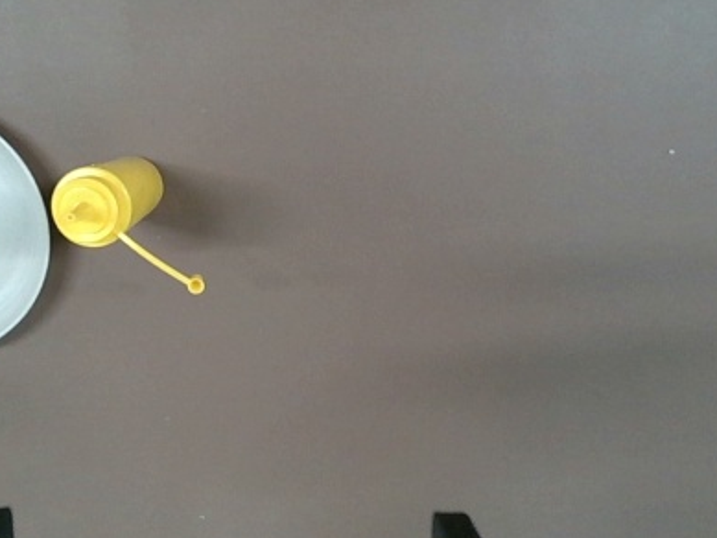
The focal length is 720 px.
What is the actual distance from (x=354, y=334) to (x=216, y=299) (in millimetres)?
116

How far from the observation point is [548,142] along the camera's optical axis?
0.570 meters

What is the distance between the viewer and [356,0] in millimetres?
529

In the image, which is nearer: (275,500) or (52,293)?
(52,293)

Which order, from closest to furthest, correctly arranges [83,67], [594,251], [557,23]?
[83,67]
[557,23]
[594,251]

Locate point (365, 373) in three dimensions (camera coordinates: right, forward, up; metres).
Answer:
(0.005, 0.595, -0.086)

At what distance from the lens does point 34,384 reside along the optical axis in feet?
1.859

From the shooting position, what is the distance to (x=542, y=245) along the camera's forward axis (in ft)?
1.930

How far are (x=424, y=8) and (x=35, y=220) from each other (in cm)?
33.4

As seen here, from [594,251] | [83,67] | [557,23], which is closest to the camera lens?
[83,67]

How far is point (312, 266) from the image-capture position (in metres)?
0.570

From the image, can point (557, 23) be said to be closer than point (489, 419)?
Yes

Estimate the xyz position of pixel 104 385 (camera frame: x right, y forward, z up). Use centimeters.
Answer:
(-21.2, 57.4, -9.8)

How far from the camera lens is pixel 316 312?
57.8 cm

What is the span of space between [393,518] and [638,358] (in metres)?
0.248

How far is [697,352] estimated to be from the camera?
0.625 m

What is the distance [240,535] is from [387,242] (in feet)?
0.948

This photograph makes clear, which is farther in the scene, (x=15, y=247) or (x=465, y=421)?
(x=465, y=421)

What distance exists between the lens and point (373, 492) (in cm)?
62.3

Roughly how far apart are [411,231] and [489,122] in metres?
0.101

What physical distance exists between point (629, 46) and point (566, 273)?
178 mm

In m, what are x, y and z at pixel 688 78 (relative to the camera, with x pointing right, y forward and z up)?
(0.249, 0.572, 0.145)

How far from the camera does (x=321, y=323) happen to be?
58.1 cm
